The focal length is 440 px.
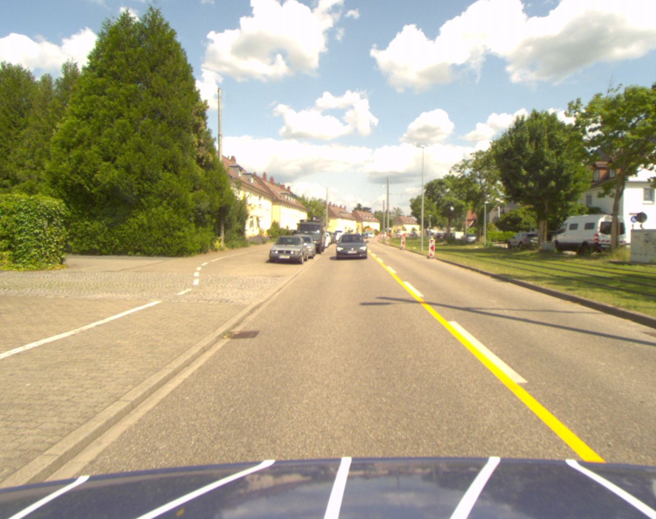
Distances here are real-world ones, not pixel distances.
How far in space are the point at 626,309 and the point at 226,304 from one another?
869 cm

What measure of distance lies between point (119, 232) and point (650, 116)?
90.6 ft

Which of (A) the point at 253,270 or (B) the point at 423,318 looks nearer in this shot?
(B) the point at 423,318

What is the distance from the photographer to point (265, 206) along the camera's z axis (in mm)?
57453

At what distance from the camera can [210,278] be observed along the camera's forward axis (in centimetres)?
1540

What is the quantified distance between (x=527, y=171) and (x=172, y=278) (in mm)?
25784

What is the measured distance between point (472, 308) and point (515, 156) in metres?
29.9

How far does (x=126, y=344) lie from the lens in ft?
22.0

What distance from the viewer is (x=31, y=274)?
15712 millimetres

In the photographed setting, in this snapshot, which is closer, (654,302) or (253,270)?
(654,302)

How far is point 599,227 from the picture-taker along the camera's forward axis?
2598cm

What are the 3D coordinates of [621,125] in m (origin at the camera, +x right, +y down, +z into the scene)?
(14.70, -6.69, 21.01)

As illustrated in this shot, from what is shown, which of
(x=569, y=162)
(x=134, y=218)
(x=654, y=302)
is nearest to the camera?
(x=654, y=302)

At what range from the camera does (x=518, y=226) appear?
201 feet

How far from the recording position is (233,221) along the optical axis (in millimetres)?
31583

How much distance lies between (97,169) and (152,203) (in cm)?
312

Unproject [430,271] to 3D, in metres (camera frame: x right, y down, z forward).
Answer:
(4.23, 0.47, 17.80)

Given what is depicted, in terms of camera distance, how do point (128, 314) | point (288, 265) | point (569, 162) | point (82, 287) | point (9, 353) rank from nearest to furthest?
point (9, 353)
point (128, 314)
point (82, 287)
point (288, 265)
point (569, 162)

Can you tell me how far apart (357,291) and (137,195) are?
14.7m

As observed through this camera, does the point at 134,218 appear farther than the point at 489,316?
Yes

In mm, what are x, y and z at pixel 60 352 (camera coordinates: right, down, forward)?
(-3698, 1266, 6315)

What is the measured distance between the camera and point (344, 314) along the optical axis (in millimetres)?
9021

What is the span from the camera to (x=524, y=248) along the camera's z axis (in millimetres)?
35969
